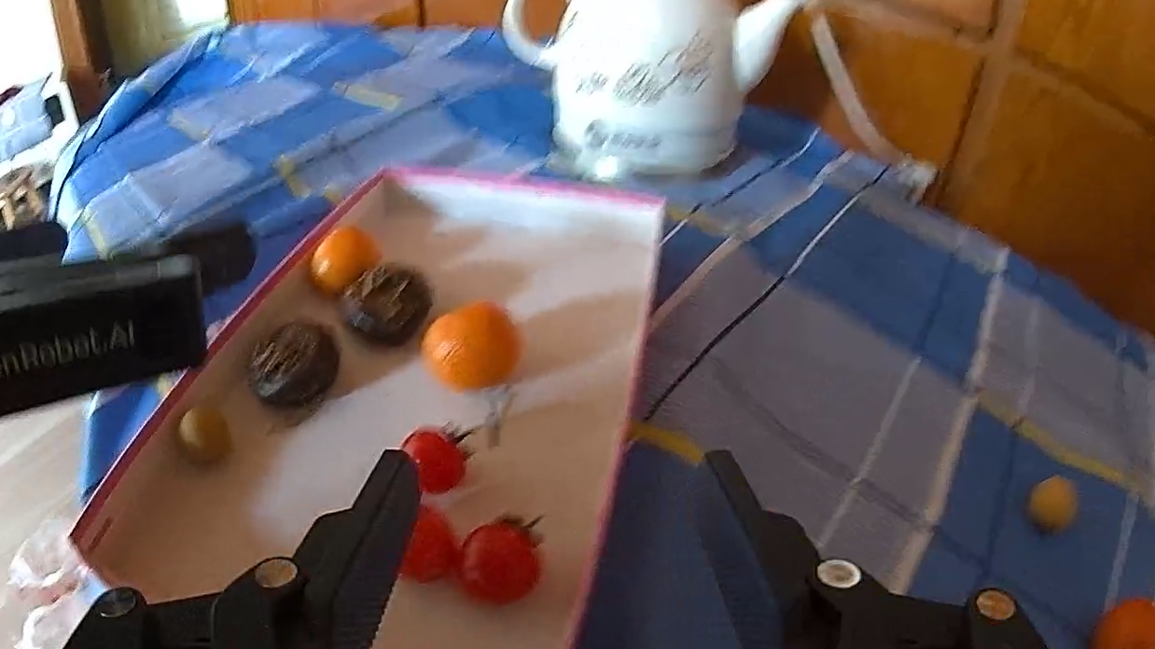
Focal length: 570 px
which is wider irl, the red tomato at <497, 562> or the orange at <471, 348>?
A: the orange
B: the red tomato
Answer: A
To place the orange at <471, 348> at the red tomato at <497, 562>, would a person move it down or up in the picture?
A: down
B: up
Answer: A
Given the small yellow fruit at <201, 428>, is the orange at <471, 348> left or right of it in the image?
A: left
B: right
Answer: B
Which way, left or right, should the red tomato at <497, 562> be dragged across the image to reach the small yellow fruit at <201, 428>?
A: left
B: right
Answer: A
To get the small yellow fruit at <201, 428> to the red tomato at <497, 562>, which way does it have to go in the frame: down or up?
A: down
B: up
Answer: A
